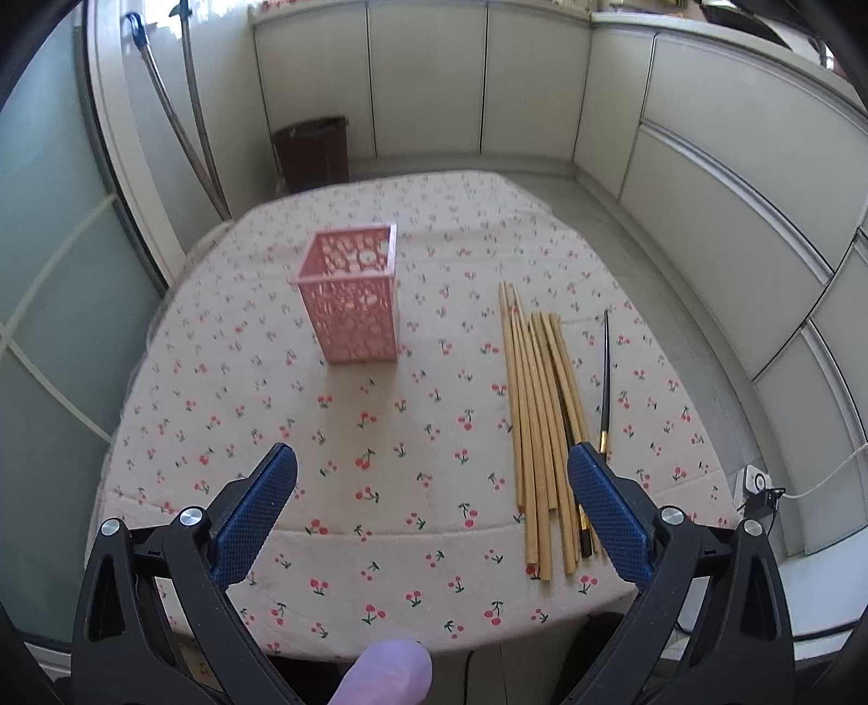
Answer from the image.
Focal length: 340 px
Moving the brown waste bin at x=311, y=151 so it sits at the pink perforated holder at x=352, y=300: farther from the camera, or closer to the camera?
closer
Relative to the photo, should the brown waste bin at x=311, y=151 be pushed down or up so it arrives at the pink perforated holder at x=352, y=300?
down
